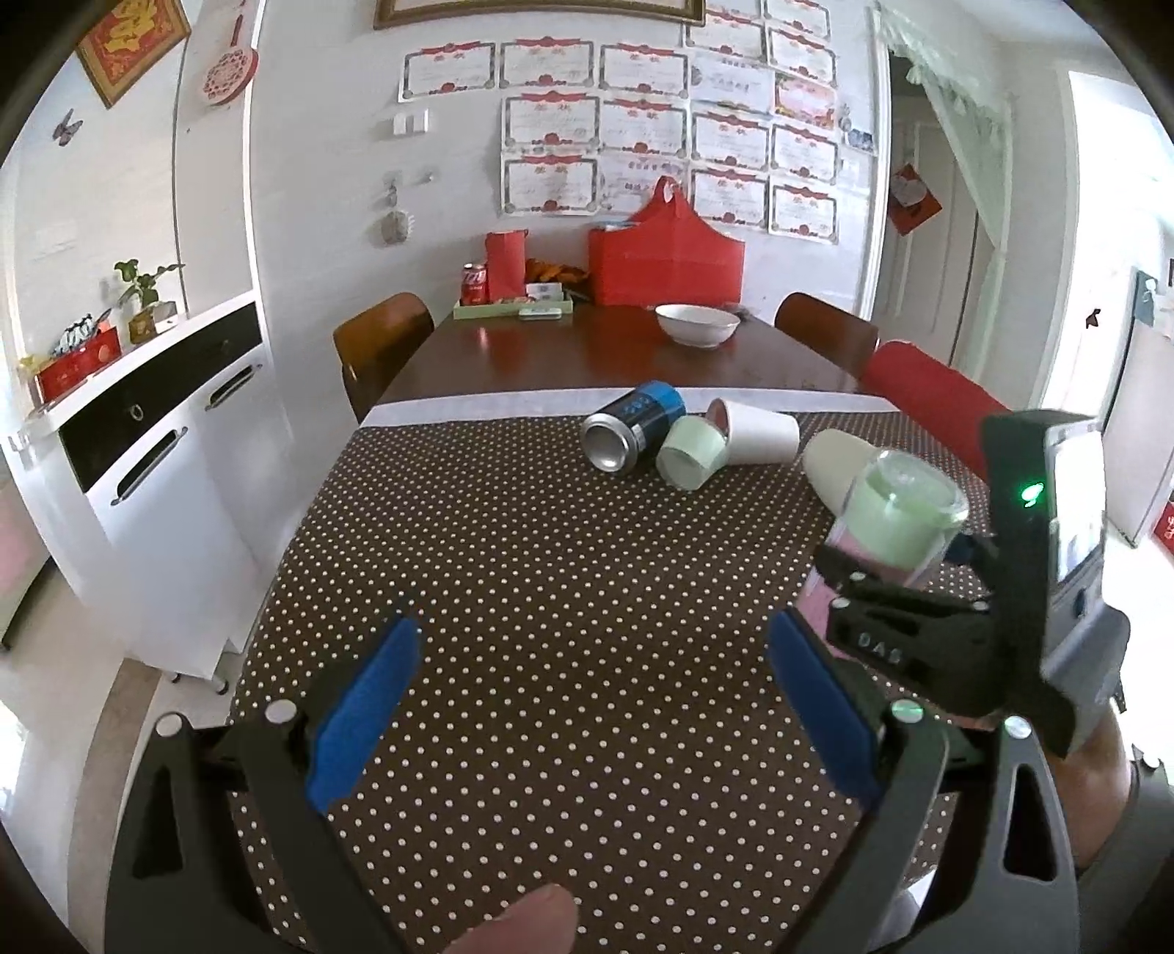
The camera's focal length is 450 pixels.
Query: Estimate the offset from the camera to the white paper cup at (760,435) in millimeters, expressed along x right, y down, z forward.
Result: 173, -56, 434
